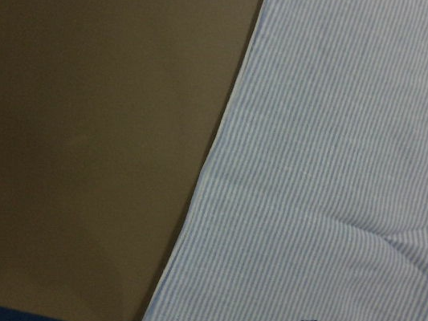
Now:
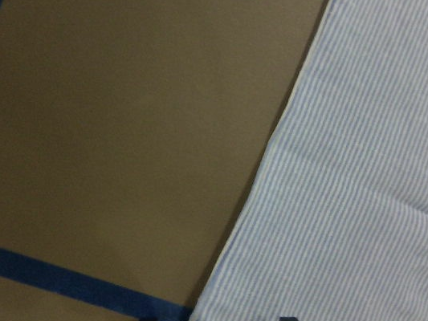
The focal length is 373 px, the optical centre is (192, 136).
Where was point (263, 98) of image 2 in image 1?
[194, 130]
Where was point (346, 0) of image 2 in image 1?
[267, 34]
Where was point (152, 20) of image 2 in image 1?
[81, 63]
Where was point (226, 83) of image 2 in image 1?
[157, 118]
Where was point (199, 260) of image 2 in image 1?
[139, 288]
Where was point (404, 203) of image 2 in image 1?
[334, 219]
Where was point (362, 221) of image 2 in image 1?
[295, 239]
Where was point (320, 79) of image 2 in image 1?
[248, 109]
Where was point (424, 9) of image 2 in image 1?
[343, 36]
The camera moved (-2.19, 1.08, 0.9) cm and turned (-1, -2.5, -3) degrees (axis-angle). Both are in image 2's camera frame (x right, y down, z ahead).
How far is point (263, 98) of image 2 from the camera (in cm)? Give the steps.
Match in image 1: (194, 130)
Lens distortion: small
Corrected for the turn = (194, 130) rotated by (1, 2.5, 3) degrees = (211, 124)
Shift in x = 211 - 263 = -52 px
Pixels from centre = 211 - 192 = 19 px
Depth = (focal length * move right - pixels from centre * move ahead) / shift = (373 * (-2.19) - 19 * 0.9) / (-52) = (-816.87 - 17.1) / (-52) = -833.97 / (-52) = 16.0 cm
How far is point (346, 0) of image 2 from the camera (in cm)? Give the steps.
Match in image 1: (267, 34)
Lens distortion: small
Corrected for the turn = (267, 34) rotated by (1, 2.5, 3) degrees = (290, 30)
Shift in x = 290 - 346 = -56 px
Pixels from centre = 290 - 192 = 98 px
Depth = (focal length * move right - pixels from centre * move ahead) / shift = (373 * (-2.19) - 98 * 0.9) / (-56) = (-816.87 - 88.2) / (-56) = -905.07 / (-56) = 16.2 cm
